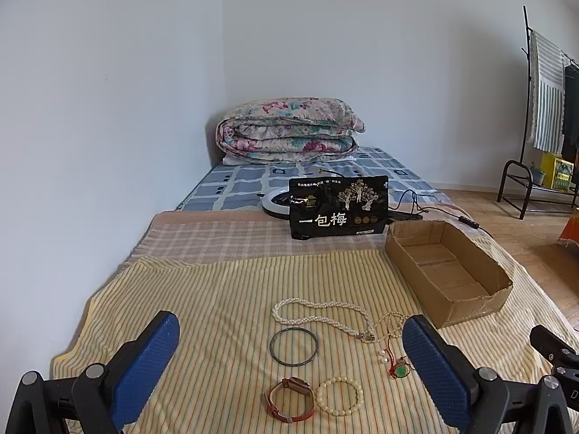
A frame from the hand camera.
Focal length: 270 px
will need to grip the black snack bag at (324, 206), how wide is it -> 0.137 m
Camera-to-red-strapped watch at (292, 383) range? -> 0.298 m
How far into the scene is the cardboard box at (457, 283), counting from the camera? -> 0.452 m
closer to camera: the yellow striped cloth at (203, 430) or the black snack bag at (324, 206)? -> the yellow striped cloth
